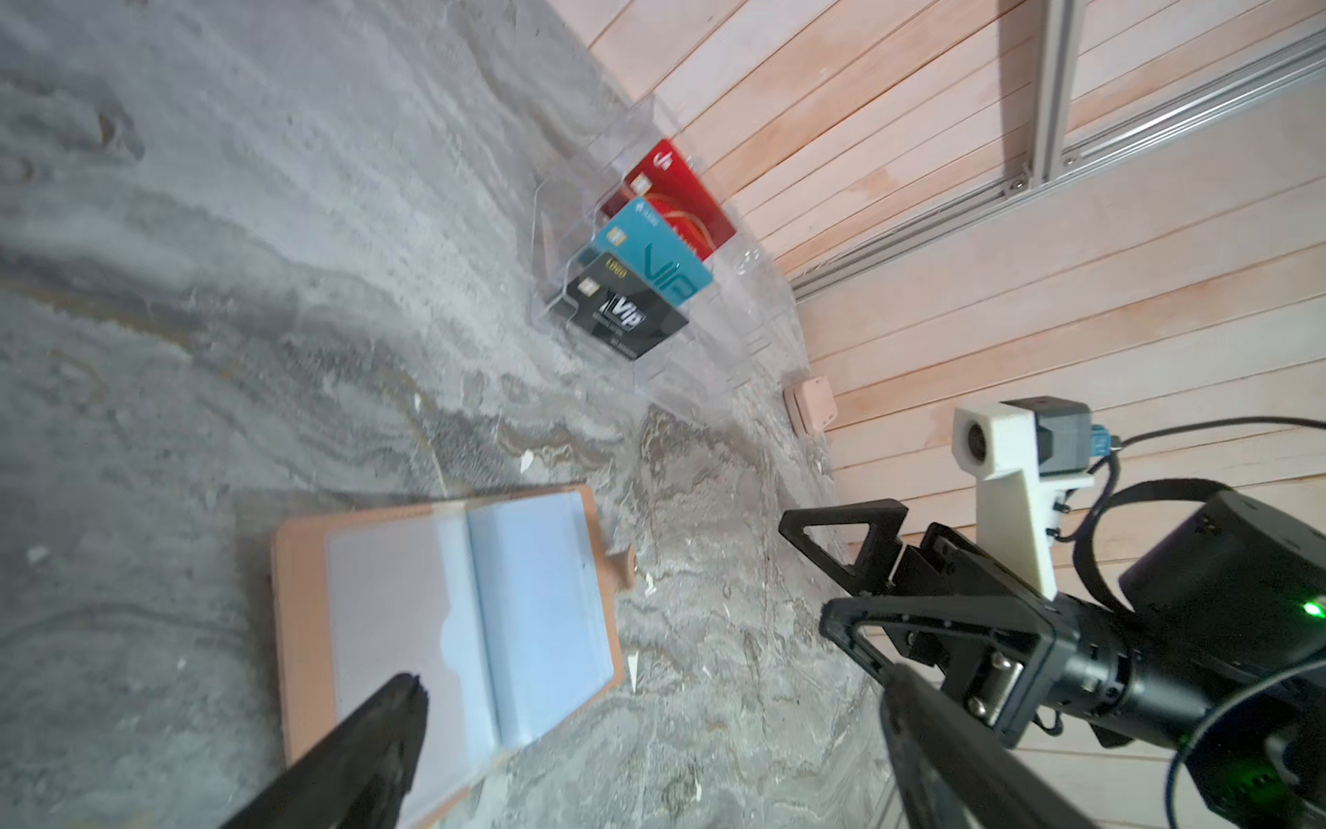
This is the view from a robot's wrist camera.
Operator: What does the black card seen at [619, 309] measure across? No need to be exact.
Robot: Something like 5 cm.
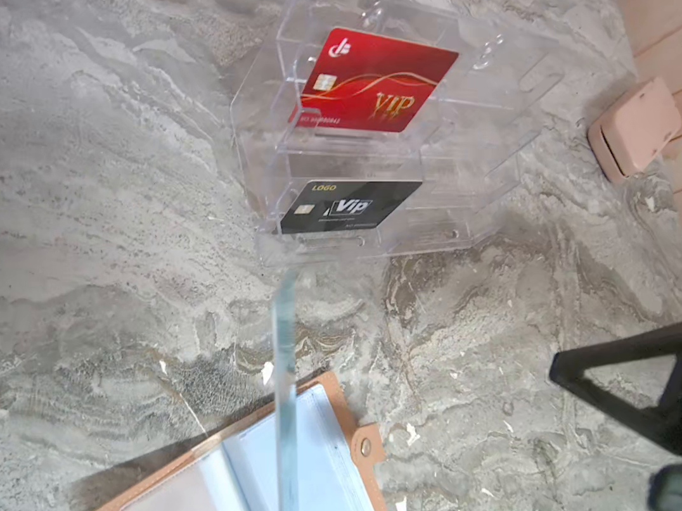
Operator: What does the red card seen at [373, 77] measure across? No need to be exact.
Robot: Something like 5 cm.
